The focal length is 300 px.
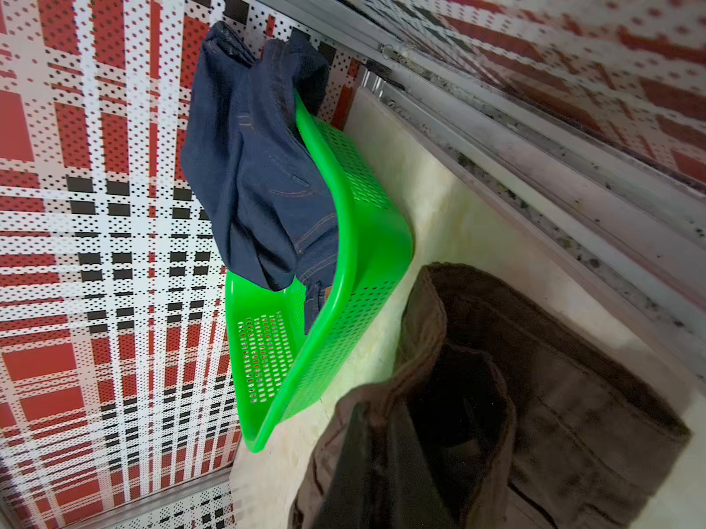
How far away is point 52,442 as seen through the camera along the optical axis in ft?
2.089

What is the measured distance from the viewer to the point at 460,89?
0.279 metres

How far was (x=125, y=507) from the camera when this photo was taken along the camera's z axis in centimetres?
90.0

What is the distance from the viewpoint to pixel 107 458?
29.07 inches

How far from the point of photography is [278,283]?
0.471m

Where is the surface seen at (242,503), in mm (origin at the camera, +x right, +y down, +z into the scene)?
(-279, 573, 797)

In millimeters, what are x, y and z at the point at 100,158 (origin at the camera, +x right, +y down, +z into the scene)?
(-293, -116, 371)

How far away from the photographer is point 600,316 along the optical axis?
0.148 metres

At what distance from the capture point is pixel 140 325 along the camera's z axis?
1.813 feet

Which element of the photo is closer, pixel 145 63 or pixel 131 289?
pixel 145 63

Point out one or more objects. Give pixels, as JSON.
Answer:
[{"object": "green basket", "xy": [362, 229]}]

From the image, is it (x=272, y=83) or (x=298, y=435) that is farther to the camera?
(x=298, y=435)

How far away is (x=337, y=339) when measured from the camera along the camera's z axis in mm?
281

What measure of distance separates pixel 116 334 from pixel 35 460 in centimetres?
35.0

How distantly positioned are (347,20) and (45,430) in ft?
2.717

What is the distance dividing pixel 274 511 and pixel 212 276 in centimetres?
43.5

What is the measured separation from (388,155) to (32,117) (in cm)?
36.3

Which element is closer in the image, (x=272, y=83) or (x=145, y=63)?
(x=272, y=83)
